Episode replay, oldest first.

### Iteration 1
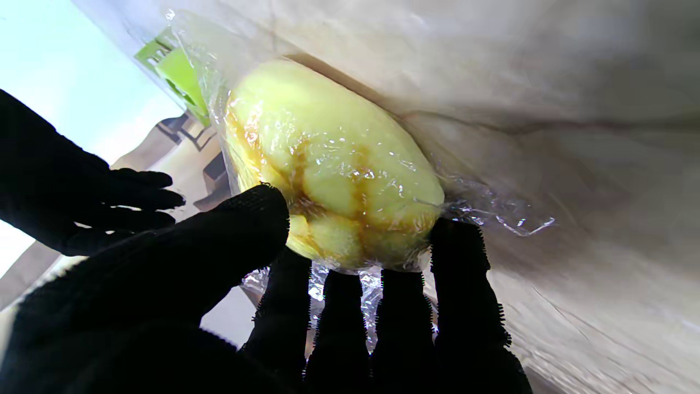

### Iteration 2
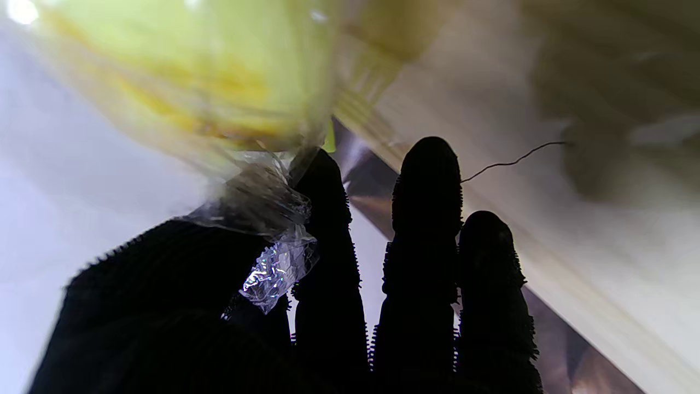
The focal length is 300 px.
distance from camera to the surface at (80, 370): 4 centimetres
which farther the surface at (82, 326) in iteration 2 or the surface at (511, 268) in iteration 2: the surface at (511, 268) in iteration 2
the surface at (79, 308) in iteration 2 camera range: 5 centimetres
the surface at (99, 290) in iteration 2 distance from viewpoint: 5 centimetres
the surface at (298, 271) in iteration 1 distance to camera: 12 centimetres
